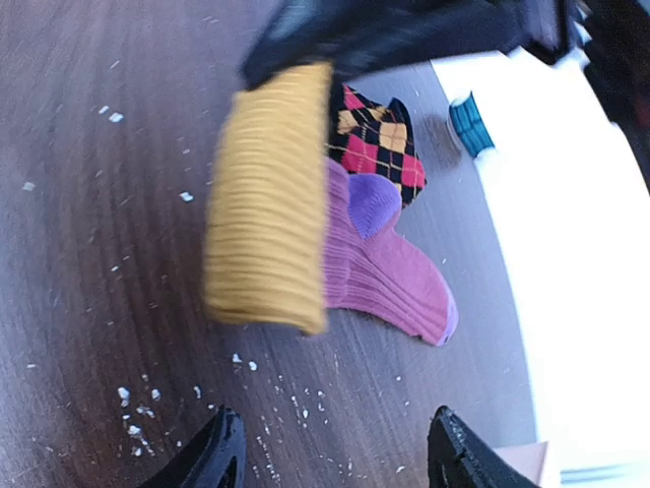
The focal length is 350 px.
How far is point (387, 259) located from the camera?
240 mm

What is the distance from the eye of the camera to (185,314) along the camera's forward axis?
13.2 centimetres

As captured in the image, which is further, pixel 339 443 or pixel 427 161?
pixel 427 161

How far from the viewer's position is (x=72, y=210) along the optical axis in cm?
10.6

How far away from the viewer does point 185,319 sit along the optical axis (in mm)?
132

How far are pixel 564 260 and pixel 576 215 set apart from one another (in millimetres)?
83

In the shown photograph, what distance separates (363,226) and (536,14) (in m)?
0.158

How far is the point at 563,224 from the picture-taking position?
0.505 m

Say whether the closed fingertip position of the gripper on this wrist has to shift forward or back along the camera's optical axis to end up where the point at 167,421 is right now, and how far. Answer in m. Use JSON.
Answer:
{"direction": "forward", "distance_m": 0.019}

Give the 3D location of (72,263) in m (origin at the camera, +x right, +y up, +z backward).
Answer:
(-0.095, -0.008, -0.103)

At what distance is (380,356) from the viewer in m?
0.218

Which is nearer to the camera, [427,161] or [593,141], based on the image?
[427,161]

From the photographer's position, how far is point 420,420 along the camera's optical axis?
0.233 metres

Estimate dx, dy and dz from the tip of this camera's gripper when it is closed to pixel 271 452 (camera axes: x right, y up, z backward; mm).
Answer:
(-29, -44, -47)

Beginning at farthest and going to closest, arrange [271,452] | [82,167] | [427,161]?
[427,161]
[271,452]
[82,167]

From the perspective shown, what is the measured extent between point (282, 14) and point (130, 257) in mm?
105

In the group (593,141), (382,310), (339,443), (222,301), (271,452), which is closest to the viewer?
(222,301)

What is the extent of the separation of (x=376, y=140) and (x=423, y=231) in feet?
0.320

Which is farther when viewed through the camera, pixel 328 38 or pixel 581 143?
pixel 581 143

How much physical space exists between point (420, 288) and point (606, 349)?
48.9 centimetres

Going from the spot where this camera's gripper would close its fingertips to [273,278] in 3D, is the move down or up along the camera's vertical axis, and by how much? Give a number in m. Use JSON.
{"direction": "up", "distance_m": 0.047}

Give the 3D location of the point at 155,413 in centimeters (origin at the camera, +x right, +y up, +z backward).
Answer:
(-6.7, -6.6, -10.9)

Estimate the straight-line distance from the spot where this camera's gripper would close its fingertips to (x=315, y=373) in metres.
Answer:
0.084

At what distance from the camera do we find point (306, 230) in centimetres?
7.9

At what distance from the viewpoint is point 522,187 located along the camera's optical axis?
0.545 meters

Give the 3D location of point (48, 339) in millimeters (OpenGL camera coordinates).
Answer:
(-98, -34, -88)

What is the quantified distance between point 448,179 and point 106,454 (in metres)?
0.433
